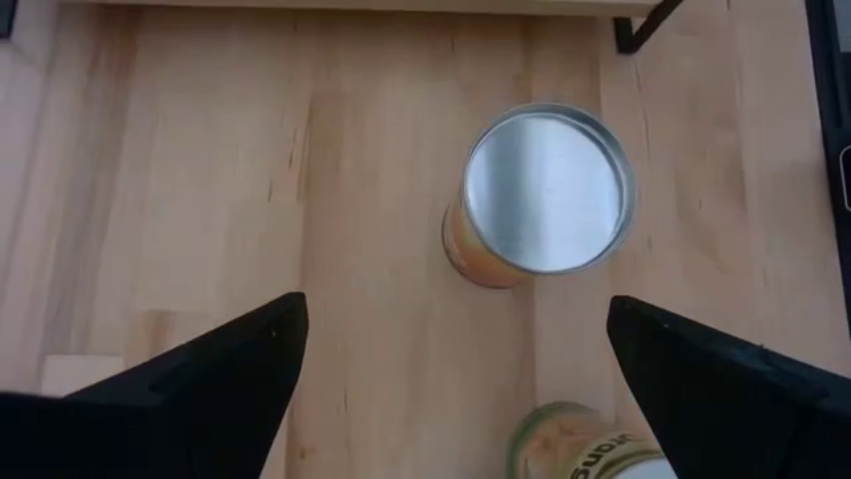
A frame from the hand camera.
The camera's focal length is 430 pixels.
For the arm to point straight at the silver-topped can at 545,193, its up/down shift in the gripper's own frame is 0.7 inches up.
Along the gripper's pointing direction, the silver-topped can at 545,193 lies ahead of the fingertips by 2.6 inches.
